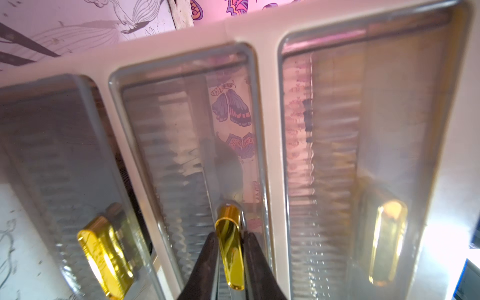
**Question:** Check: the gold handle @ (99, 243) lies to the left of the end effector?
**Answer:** yes

